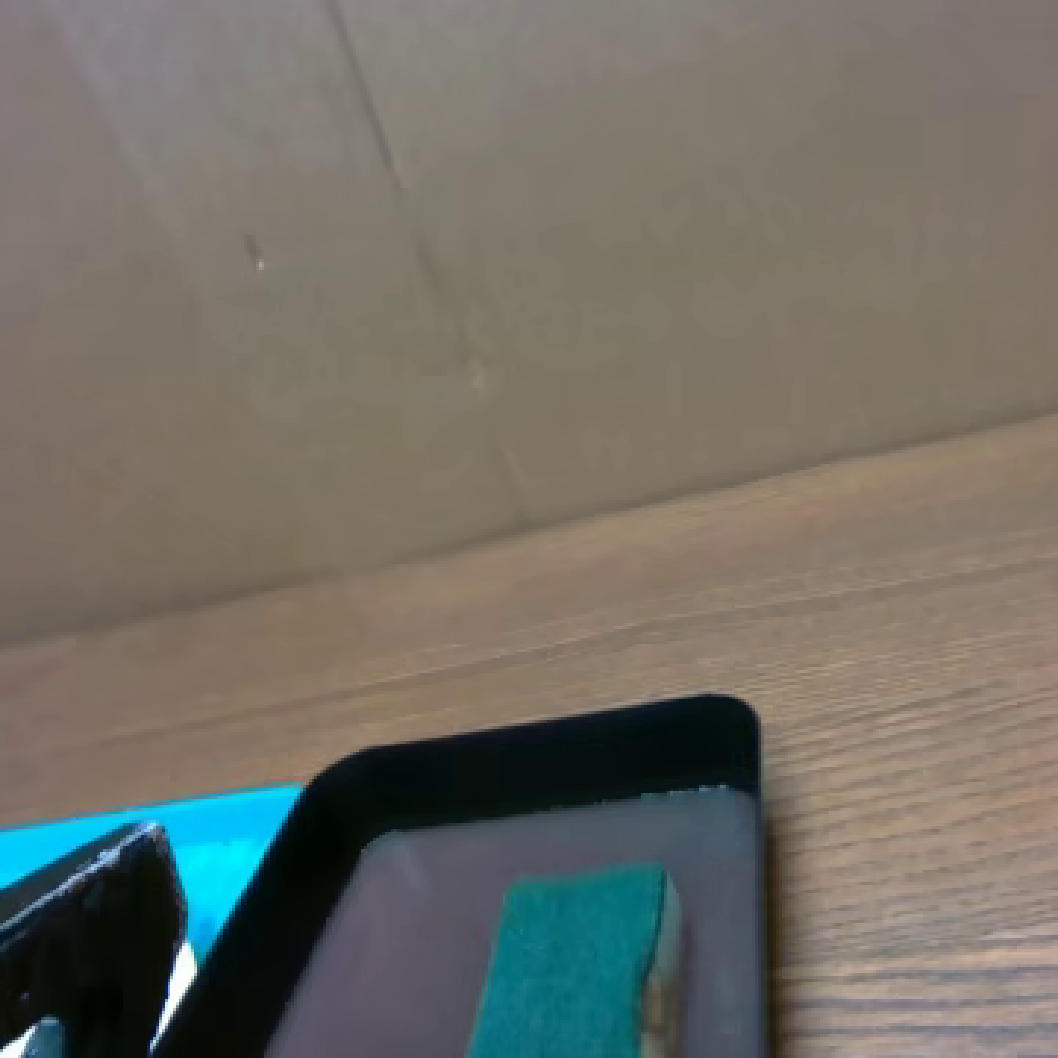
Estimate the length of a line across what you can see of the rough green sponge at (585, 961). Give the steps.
Real size ≈ 5.6 cm
Endpoints: (492, 961), (677, 961)
Size in pixels = 677 - 492 = 185 px
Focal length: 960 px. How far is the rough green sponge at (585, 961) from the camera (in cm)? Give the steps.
Depth = focal length × real size / size in pixels = 960 × 5.6 / 185 = 29.1 cm
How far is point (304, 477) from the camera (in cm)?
65.8
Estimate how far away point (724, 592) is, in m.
0.508
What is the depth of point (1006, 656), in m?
0.396
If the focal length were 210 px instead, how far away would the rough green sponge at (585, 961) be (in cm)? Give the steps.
Depth = focal length × real size / size in pixels = 210 × 5.6 / 185 = 6.4 cm
